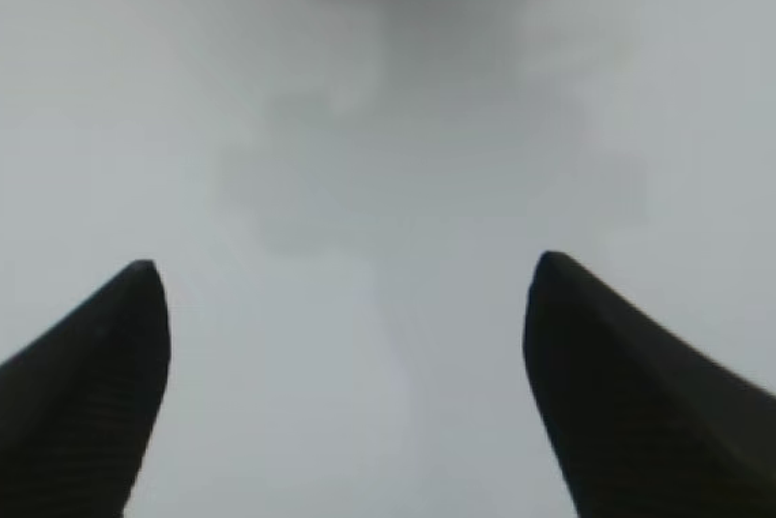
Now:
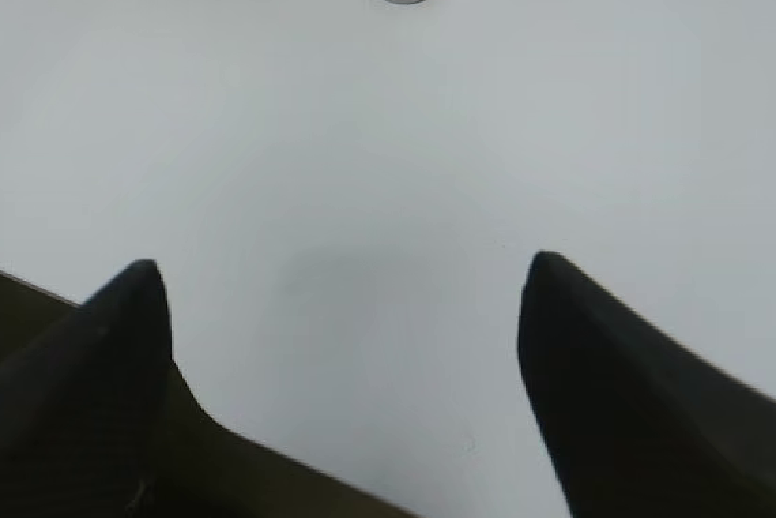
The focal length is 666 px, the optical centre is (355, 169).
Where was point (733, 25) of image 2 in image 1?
out of view
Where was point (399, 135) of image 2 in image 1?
[484, 210]
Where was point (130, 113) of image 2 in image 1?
[54, 209]
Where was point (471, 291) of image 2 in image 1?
hidden
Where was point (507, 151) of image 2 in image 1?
[673, 226]
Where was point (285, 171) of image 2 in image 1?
[306, 291]
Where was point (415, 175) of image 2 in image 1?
[517, 283]
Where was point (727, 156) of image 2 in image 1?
out of view
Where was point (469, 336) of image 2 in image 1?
out of view
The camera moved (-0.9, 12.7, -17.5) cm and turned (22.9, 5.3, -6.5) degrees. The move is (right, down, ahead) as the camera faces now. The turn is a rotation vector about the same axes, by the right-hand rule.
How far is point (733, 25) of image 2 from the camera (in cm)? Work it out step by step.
In image 1: out of view, so can't triangulate
Depth by eye ≈ 42.5 cm
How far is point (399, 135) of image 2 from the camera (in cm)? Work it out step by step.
In image 1: (484, 210)
Lens distortion: small
With the camera's turn undone = (484, 210) rotated by (-22.9, -5.3, 6.5) degrees = (409, 510)
Parallax in y = 510 - 135 = 375 px
Pixels from centre = 510 - 169 = 341 px
Depth = (focal length × move down - pixels from centre × move ahead) / parallax = (666 × 12.7 - 341 × (-17.5)) / 375 = (8458.2 - (-5967.5)) / 375 = 14425.7 / 375 = 38.5 cm
